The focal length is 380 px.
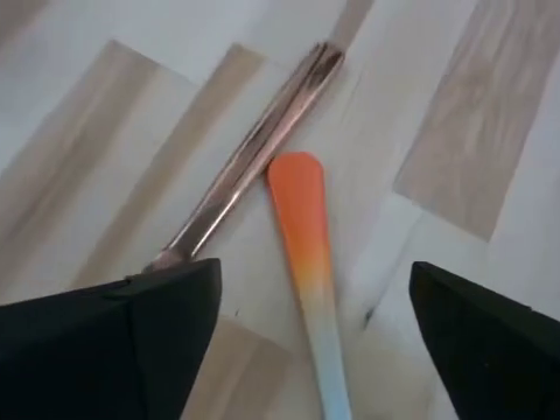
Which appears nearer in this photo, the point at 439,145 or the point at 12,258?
the point at 12,258

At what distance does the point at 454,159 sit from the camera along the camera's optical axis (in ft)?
0.526

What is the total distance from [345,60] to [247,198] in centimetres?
7.7

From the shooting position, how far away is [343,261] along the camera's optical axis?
14.4 cm

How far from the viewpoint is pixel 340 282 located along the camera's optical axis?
14.1 centimetres

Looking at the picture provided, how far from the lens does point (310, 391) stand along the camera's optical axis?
13.1 centimetres

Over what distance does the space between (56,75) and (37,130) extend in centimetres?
2.4

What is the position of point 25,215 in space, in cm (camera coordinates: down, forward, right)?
(0.2, 13.4, -9.1)

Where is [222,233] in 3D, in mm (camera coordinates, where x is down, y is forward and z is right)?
(9, 141, -21)

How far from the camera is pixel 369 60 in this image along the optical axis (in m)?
0.168

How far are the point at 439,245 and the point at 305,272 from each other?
2.21 inches

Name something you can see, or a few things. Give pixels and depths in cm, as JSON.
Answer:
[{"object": "orange-handled utensil", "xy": [300, 238], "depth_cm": 14.1}, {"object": "thin copper-handled utensil", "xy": [252, 148], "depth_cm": 15.1}]

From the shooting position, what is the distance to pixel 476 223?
154 millimetres

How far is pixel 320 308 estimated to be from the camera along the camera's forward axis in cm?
13.7

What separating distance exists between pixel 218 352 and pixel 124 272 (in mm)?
44

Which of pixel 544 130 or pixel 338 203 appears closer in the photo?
pixel 338 203

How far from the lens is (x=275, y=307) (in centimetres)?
13.6
